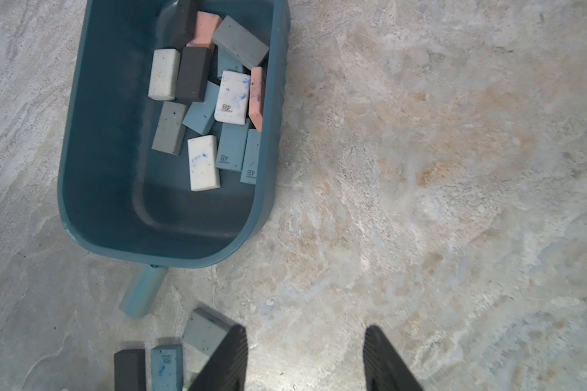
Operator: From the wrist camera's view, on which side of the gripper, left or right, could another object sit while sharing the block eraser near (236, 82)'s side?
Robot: left
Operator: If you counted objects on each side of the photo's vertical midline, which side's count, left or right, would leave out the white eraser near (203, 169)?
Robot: right
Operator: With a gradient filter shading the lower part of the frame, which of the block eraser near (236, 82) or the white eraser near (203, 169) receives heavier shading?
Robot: the white eraser
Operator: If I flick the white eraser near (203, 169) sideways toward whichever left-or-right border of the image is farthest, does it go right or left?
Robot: right
